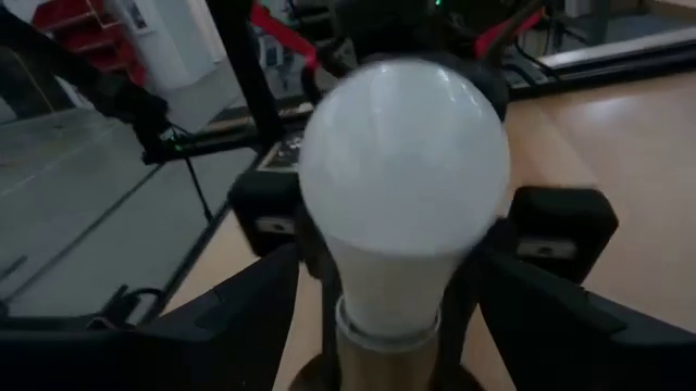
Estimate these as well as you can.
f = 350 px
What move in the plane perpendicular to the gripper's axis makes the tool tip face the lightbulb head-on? The offset is 1 mm right and 37 mm up.
